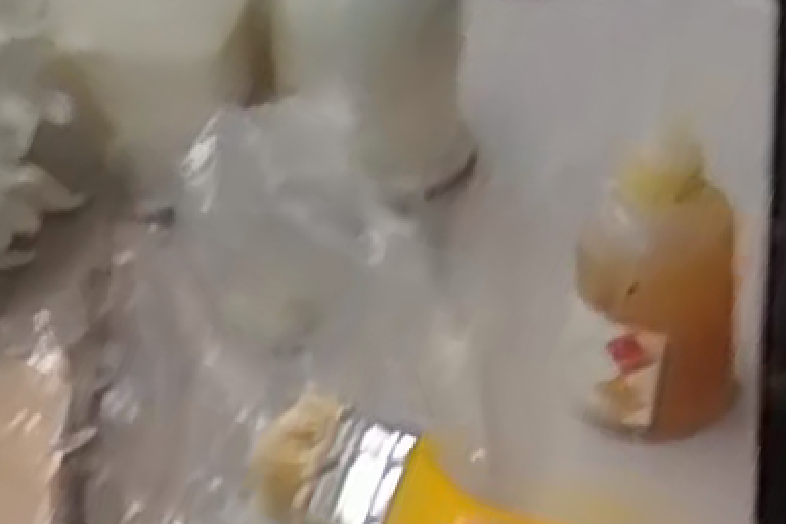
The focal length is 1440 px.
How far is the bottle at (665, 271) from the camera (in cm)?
53.9
